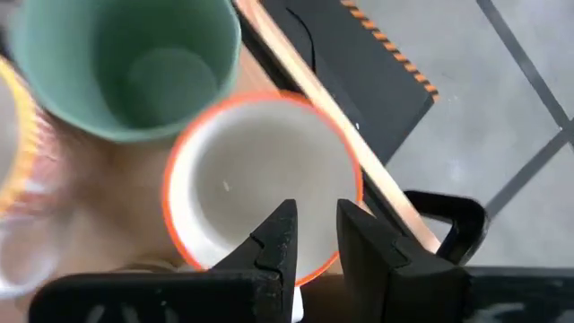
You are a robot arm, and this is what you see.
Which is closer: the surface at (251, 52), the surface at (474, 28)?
the surface at (251, 52)
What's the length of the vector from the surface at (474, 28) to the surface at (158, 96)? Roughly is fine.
1539 mm
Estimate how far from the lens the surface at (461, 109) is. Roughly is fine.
1270 mm
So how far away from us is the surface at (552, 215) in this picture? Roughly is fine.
1350 mm
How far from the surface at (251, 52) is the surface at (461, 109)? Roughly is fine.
1297 mm
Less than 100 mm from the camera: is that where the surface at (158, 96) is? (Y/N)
N
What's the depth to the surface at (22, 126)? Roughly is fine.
104 mm
